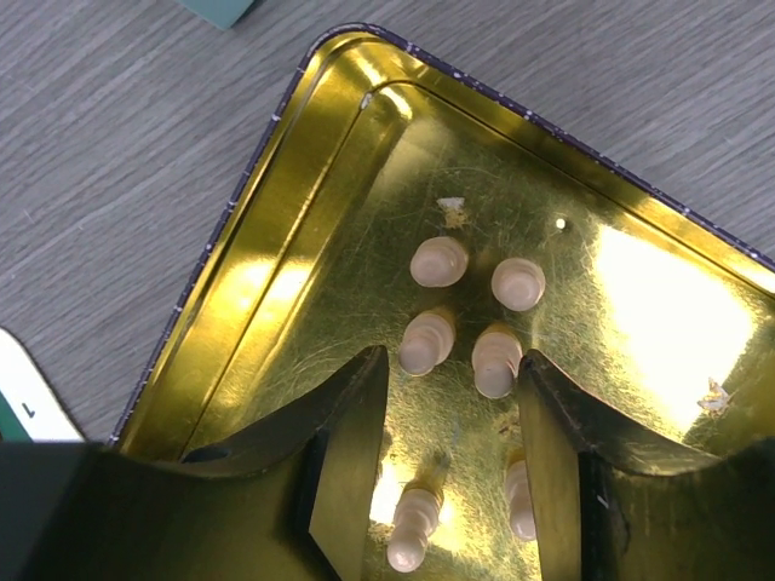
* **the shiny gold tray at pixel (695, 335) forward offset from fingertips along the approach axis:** 14 mm
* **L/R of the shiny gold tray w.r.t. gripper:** right
